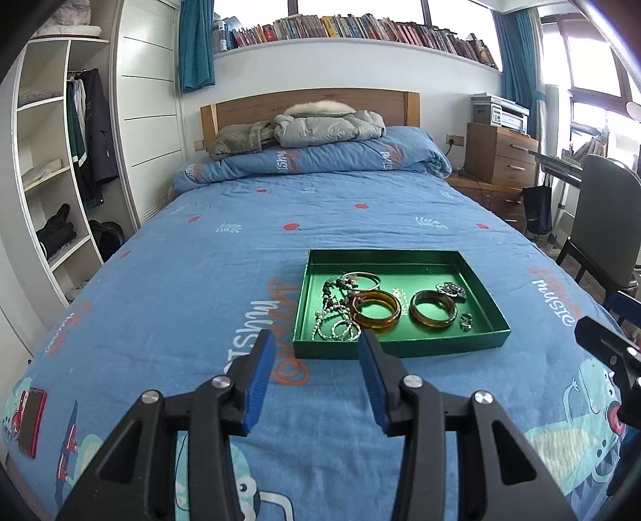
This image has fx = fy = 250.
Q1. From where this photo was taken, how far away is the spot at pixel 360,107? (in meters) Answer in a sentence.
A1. Looking through the camera, the spot at pixel 360,107 is about 1.413 m away.

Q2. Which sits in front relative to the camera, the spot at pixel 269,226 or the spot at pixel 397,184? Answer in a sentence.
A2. For the spot at pixel 269,226 versus the spot at pixel 397,184, closer to the camera is the spot at pixel 269,226.

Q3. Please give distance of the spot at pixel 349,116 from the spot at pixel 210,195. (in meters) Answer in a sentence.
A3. The direct distance between the spot at pixel 349,116 and the spot at pixel 210,195 works out to 0.890 m.

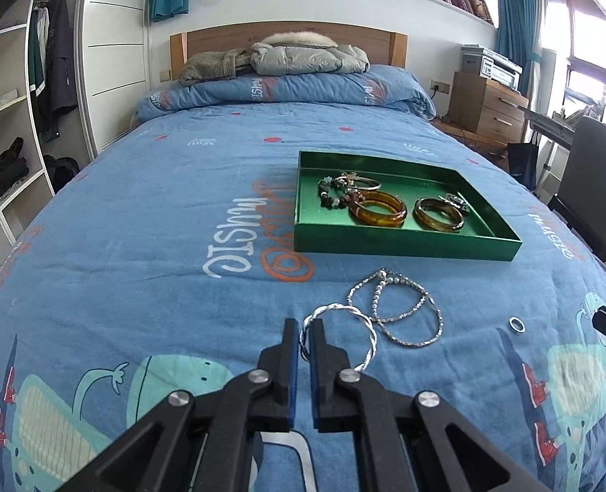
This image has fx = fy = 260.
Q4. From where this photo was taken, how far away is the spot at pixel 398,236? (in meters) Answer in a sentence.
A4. Looking through the camera, the spot at pixel 398,236 is about 0.251 m away.

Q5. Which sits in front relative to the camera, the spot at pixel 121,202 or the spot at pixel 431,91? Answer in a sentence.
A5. For the spot at pixel 121,202 versus the spot at pixel 431,91, closer to the camera is the spot at pixel 121,202.

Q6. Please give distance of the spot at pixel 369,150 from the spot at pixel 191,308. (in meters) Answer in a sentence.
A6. The direct distance between the spot at pixel 369,150 and the spot at pixel 191,308 works out to 0.508 m.

